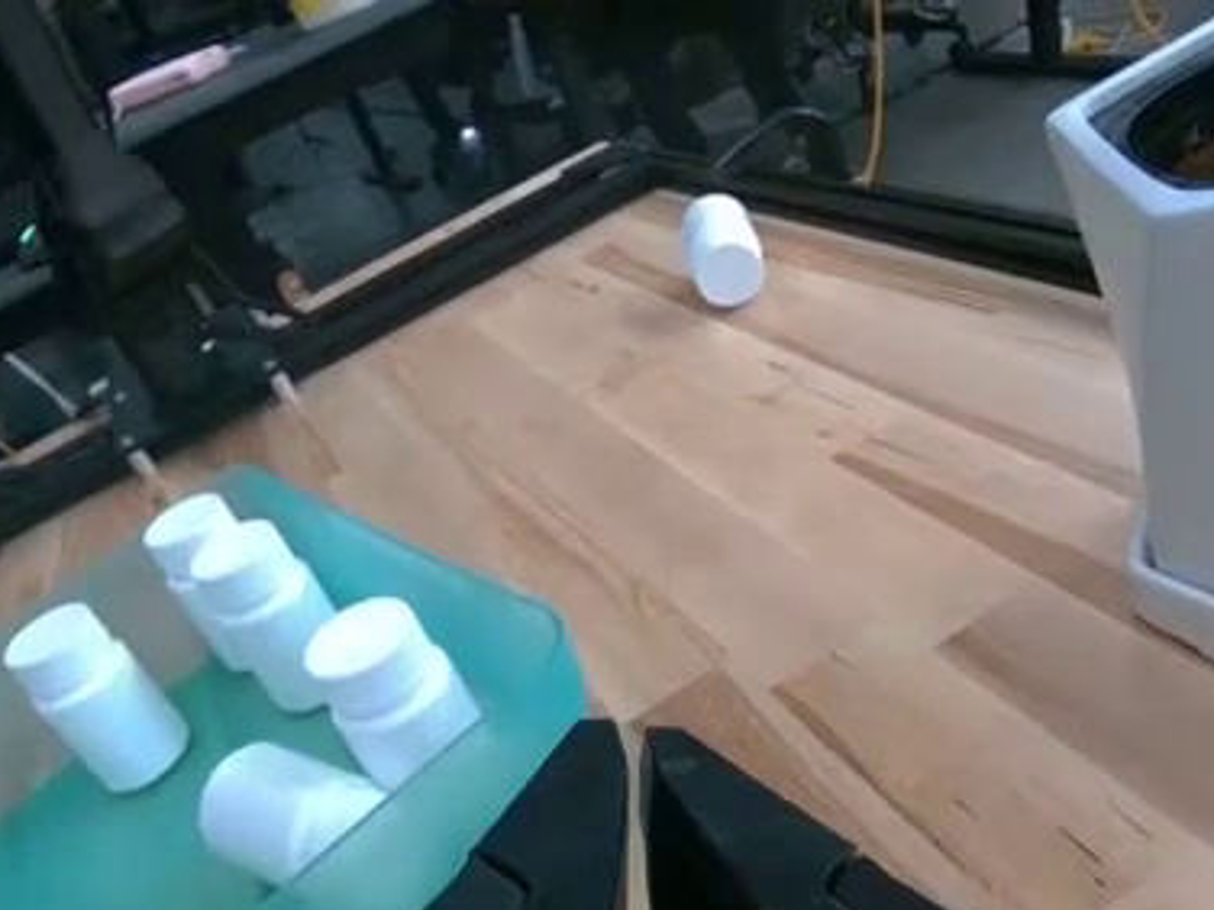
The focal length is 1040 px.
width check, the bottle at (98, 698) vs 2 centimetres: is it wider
Yes
